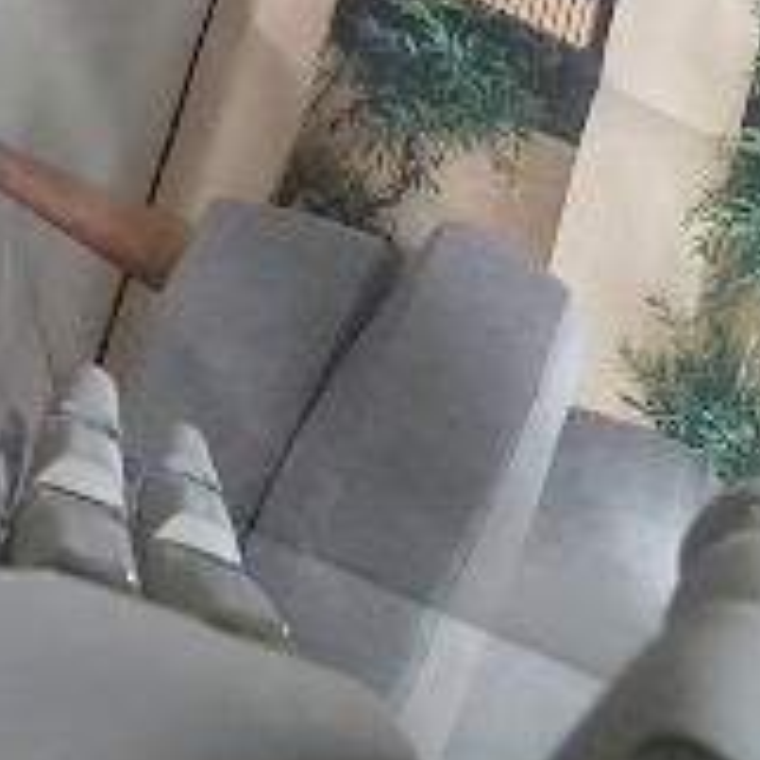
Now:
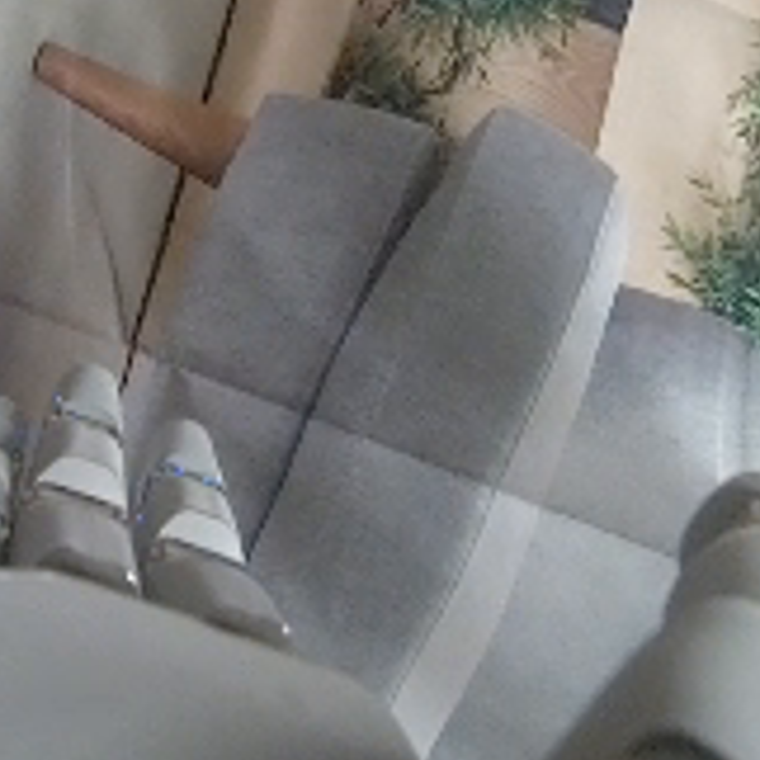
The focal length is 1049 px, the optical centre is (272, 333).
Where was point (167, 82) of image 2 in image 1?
[112, 184]
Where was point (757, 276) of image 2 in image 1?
[712, 398]
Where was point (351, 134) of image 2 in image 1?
[299, 243]
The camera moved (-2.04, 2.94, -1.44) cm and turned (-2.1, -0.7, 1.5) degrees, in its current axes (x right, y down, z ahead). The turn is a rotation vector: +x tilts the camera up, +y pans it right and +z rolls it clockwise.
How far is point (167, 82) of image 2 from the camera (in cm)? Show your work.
In image 1: (112, 184)
Lens distortion: small, but non-square pixels can throw off triangulation
Depth by eye ~ 49.8 cm
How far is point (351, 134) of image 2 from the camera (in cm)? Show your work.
In image 1: (299, 243)
Lens distortion: small, but non-square pixels can throw off triangulation
Depth by eye ~ 48.7 cm
